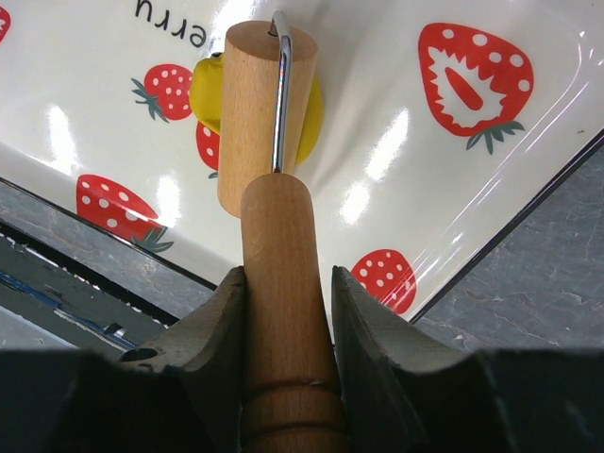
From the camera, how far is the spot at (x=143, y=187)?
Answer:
That's 28.2 cm.
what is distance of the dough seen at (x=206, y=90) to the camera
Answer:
21.3 cm from the camera.
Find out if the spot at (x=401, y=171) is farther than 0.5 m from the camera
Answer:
No
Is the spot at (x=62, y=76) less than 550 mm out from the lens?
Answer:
Yes
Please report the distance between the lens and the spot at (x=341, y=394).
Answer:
Roughly 10.3 cm.
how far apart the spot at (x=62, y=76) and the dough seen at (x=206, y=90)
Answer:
My estimate is 10.4 cm.
